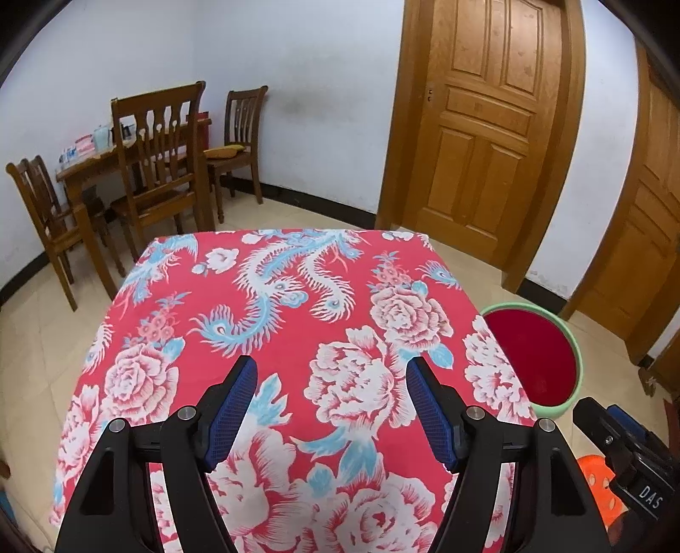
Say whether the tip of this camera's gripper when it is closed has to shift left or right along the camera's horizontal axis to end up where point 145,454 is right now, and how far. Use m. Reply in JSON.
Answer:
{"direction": "left", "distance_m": 0.061}

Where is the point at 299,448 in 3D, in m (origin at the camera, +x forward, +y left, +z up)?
(0.204, 0.030, -0.140)

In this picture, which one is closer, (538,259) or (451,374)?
(451,374)

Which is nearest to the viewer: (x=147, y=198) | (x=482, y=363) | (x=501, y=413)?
(x=501, y=413)

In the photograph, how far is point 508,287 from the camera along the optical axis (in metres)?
1.305

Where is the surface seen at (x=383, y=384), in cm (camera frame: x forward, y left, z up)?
(26.3, -5.3, -9.8)

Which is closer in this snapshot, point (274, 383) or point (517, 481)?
point (517, 481)

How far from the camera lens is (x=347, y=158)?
4.831 ft

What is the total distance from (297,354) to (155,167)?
108.7 centimetres

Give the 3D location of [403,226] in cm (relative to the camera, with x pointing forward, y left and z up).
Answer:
(173.0, -47.9, 44.3)

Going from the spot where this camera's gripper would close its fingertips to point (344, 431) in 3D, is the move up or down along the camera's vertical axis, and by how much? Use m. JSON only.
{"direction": "down", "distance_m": 0.095}

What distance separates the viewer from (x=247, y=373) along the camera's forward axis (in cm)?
10.5

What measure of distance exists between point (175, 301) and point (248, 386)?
291mm

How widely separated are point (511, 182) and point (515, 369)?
1.231 metres

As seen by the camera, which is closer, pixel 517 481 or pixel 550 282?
pixel 517 481

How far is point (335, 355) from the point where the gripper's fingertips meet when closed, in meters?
0.161

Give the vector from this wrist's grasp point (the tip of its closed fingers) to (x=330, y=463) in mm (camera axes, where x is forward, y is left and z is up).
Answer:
(66, 3, -116)

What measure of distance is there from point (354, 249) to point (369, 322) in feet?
0.558

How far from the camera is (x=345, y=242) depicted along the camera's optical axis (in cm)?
47.3

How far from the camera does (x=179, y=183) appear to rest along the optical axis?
0.946 meters

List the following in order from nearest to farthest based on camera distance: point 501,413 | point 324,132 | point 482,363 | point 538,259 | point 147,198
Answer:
point 501,413 → point 482,363 → point 147,198 → point 538,259 → point 324,132

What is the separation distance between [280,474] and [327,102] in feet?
5.655

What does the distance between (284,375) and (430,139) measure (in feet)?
5.171

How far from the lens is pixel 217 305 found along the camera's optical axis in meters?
0.329

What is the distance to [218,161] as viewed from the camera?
4.697 feet

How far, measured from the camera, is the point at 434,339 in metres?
0.314

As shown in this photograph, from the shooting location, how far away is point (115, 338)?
26.0 cm
